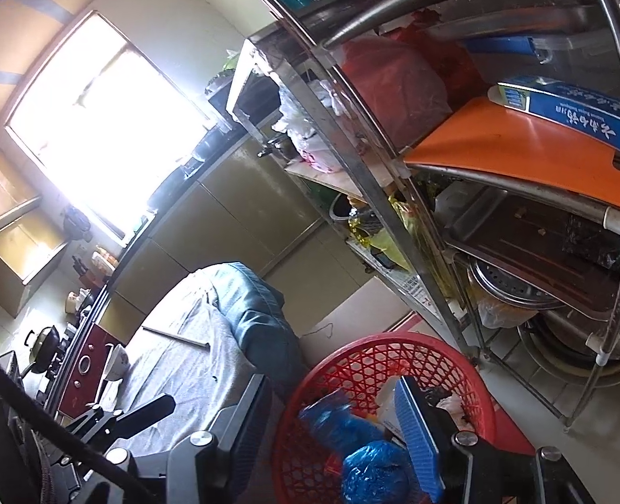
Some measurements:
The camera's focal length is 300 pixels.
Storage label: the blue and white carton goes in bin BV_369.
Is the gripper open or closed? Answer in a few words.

It is open

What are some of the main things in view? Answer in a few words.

Basket, metal rack, window, cabinets, stove

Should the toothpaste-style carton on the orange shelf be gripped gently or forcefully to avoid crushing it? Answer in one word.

Gently

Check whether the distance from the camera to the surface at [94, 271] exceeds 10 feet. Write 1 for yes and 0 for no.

0

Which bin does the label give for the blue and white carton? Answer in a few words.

Bin BV_369

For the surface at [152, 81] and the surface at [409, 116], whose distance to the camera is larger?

the surface at [152, 81]

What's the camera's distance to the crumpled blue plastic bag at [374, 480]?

0.6 feet

